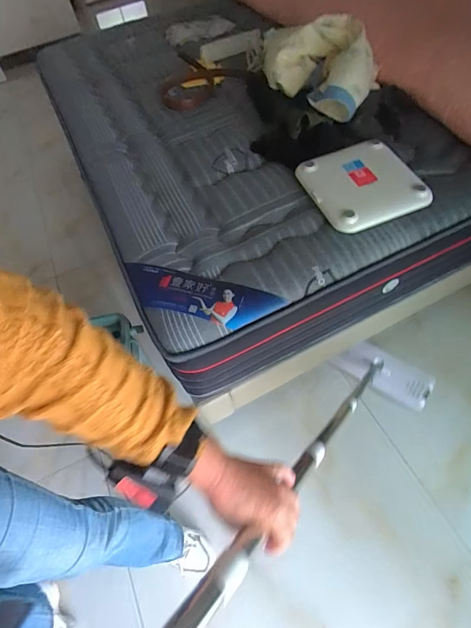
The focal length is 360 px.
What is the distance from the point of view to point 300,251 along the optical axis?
78.8 cm

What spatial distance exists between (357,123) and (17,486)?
0.998 m

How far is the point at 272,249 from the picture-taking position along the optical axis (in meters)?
0.799

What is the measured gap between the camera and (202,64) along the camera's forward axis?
1253mm

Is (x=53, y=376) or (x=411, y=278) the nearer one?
(x=53, y=376)

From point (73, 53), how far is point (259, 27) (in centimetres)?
93.6

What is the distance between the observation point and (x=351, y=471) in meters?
1.041

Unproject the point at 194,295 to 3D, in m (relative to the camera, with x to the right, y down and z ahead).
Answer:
(-0.086, -0.038, 0.755)

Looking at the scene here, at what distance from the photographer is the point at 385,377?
108.1 cm

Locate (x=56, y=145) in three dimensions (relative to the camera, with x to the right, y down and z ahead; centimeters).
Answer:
(-115.1, -108.9, 229.8)

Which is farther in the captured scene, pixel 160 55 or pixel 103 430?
pixel 160 55

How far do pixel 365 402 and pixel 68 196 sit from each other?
238.5 cm

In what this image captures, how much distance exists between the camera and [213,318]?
28.24 inches

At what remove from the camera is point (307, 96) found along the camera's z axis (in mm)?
951

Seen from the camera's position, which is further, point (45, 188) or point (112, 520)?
point (45, 188)

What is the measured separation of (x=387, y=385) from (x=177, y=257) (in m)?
0.731

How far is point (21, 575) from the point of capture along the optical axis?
0.460m

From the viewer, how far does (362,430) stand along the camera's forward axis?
1.063 metres

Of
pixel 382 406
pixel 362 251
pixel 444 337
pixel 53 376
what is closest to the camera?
pixel 53 376

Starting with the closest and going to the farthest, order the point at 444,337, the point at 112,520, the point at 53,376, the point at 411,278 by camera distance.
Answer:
the point at 53,376 → the point at 112,520 → the point at 411,278 → the point at 444,337

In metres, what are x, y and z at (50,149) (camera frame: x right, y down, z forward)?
(-1.210, -1.076, 2.329)

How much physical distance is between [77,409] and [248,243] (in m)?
0.608

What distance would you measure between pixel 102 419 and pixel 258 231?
631mm
